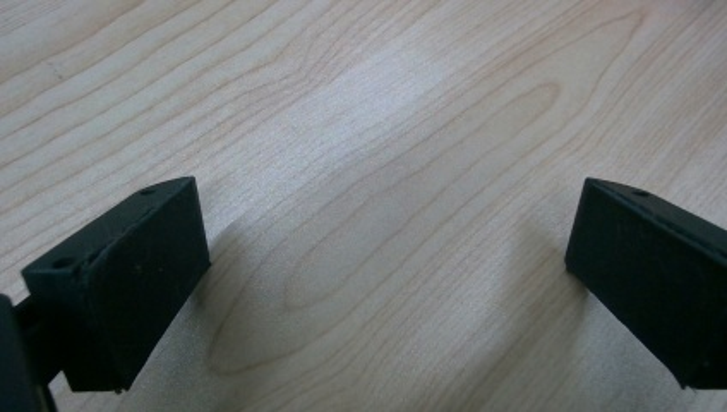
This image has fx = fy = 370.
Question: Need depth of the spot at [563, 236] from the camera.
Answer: About 9.9 centimetres.

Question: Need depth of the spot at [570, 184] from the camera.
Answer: About 10.4 centimetres.

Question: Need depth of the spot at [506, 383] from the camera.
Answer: About 8.5 centimetres.

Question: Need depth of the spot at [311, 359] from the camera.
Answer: About 8.7 centimetres.

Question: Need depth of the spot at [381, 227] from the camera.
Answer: About 9.9 centimetres.

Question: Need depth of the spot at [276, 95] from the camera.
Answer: About 11.4 centimetres.

